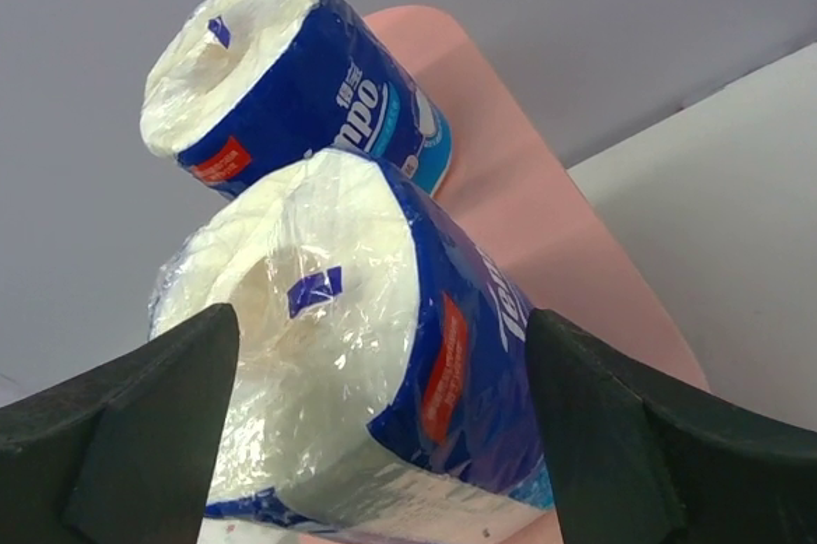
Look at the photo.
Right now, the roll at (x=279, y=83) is 119 mm from the gripper tips.
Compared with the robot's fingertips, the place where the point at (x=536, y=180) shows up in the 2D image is higher.
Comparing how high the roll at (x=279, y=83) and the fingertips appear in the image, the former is higher.
